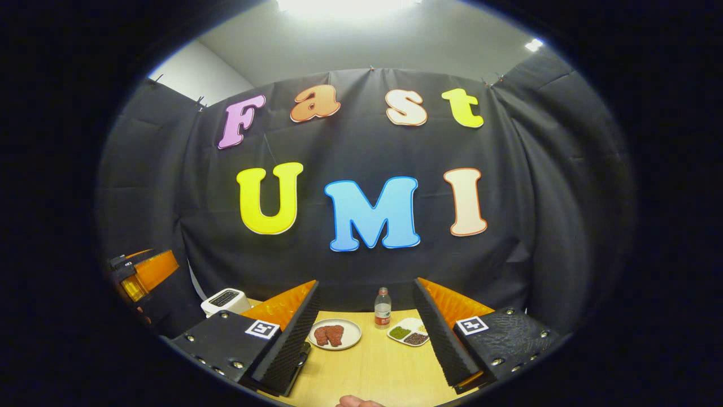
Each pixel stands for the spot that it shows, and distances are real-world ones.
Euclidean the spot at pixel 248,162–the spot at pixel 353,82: 25.6 inches
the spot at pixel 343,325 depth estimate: 22.6 inches
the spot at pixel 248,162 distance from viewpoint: 27.0 inches
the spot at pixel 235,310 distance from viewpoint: 16.7 inches
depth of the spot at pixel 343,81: 26.5 inches
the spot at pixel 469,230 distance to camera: 25.5 inches
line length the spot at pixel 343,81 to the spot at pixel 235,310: 47.1 inches
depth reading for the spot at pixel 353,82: 26.5 inches
